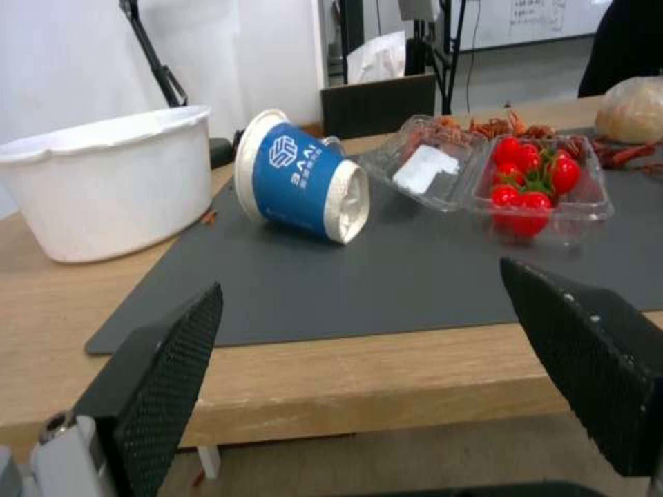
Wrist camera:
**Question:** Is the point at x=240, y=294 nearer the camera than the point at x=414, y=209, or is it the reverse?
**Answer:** The point at x=240, y=294.

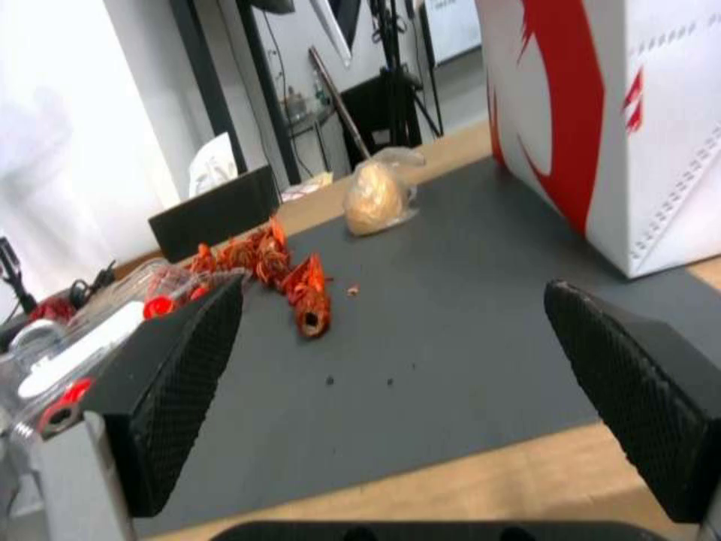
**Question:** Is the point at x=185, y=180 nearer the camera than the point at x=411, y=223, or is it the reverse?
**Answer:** The point at x=411, y=223.

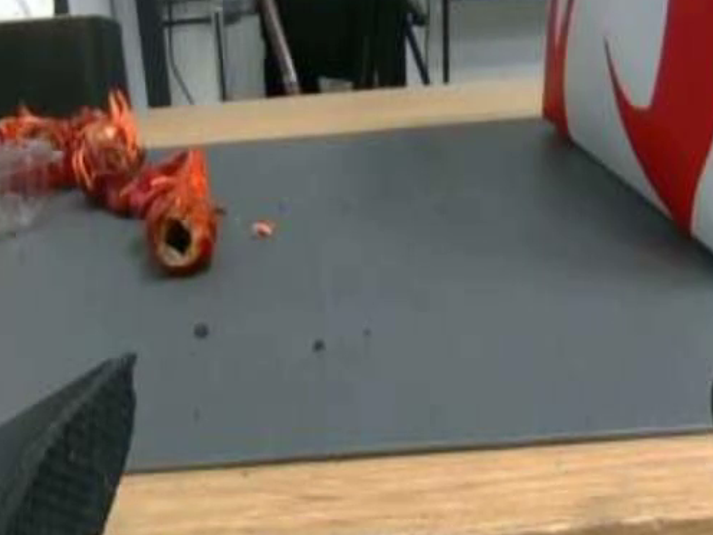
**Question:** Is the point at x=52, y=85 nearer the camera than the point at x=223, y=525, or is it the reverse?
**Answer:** The point at x=223, y=525.

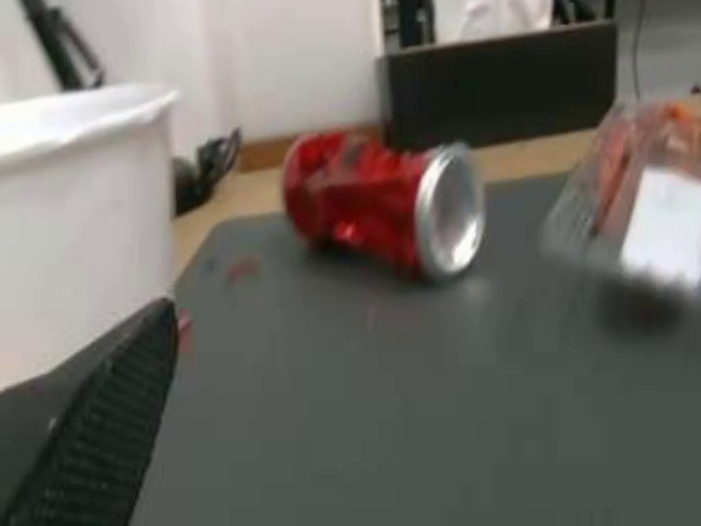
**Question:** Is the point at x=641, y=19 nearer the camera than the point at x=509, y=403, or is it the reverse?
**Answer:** The point at x=509, y=403.

